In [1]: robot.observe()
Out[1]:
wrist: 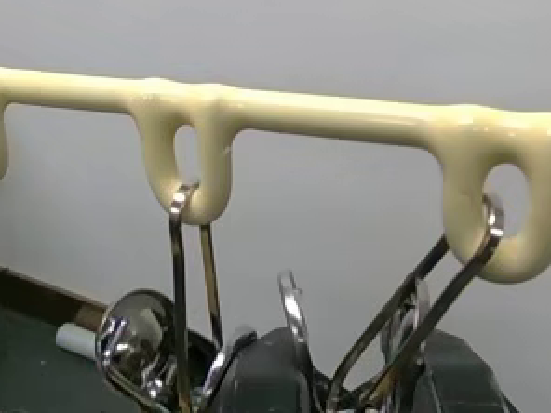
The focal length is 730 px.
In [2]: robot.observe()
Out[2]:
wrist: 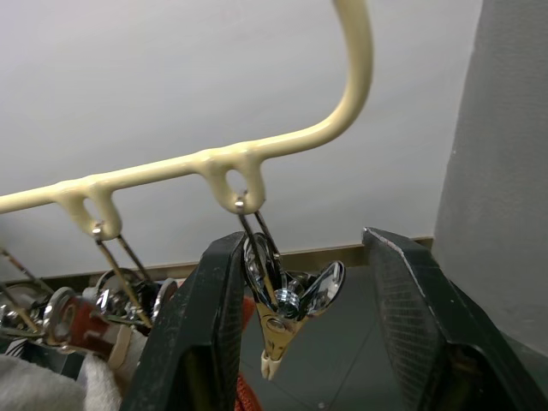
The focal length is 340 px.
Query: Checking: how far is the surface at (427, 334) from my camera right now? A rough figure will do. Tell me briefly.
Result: It's roughly 0.06 m from the lens.
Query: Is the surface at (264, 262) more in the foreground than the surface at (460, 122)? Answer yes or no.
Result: Yes
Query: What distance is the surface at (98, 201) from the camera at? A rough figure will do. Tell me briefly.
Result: Approximately 0.11 m.
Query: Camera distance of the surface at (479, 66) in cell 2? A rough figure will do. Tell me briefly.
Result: The camera is 0.69 m from the surface at (479, 66) in cell 2.
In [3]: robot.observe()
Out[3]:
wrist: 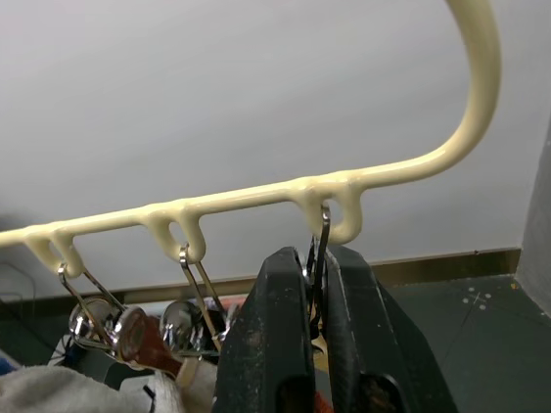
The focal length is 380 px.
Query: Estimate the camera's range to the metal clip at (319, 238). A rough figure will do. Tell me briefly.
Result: The metal clip at (319, 238) sits about 0.10 m away.
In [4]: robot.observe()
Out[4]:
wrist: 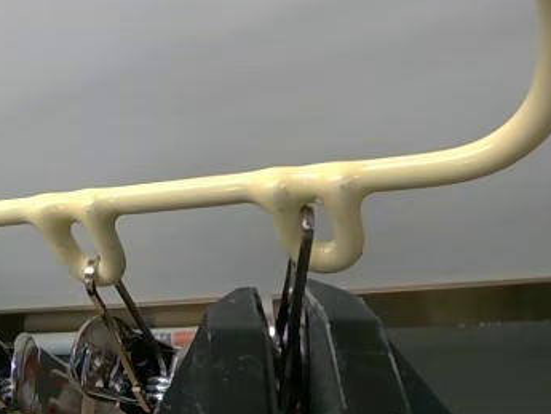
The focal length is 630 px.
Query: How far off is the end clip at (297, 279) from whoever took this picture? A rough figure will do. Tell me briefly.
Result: The depth is 0.09 m.
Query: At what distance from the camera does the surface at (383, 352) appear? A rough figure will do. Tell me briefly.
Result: Roughly 0.08 m from the viewpoint.
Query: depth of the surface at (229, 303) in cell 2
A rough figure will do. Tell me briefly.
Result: Approximately 0.07 m.
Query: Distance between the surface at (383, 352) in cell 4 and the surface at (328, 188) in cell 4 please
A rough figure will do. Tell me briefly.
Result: I'd say 0.03 m.
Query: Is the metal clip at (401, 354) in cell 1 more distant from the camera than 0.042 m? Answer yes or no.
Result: Yes
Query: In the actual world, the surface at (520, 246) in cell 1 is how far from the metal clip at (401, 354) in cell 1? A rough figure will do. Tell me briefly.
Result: About 0.02 m apart.
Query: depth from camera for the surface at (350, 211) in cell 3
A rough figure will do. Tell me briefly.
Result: 0.11 m from the camera.
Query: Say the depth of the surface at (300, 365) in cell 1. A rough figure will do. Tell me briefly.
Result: That's 0.08 m.
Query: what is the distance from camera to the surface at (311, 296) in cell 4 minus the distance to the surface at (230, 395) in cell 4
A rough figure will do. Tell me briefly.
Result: Roughly 0.02 m farther from the camera.
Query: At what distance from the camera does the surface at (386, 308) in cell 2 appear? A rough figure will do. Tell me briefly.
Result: 0.09 m, roughly.
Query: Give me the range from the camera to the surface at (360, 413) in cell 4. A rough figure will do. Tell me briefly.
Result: 0.07 m or so.
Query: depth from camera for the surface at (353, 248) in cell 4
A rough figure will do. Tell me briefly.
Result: 0.10 m, roughly.
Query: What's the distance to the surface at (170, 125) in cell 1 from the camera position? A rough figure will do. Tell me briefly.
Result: About 0.10 m from the camera.
